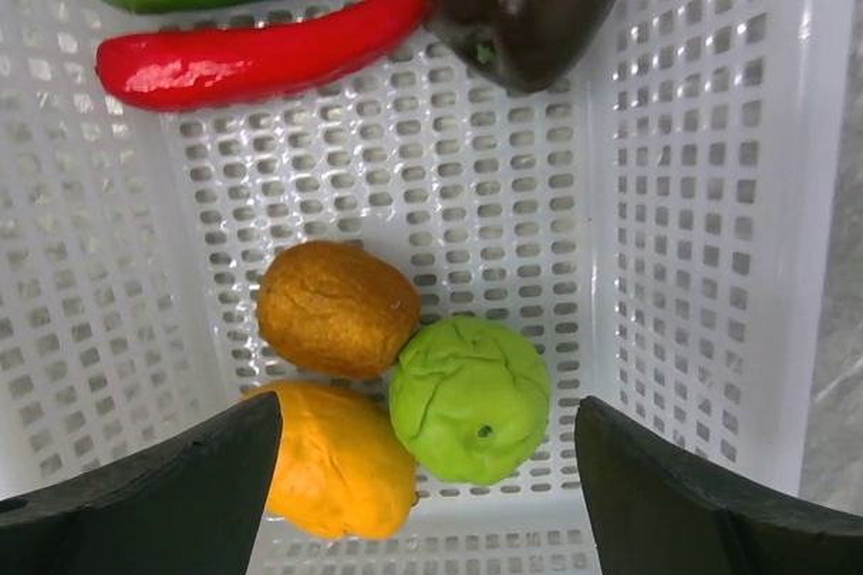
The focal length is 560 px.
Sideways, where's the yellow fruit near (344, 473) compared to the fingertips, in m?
0.035 left
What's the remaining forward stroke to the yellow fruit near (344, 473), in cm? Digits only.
2.2
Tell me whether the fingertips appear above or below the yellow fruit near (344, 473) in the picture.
Above
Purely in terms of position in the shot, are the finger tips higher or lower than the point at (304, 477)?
Higher
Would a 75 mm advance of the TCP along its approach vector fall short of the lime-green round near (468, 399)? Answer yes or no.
No
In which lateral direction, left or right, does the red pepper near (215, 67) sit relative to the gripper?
left
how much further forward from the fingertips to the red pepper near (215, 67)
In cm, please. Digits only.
12.7
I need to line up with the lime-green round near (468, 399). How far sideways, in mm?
14 right
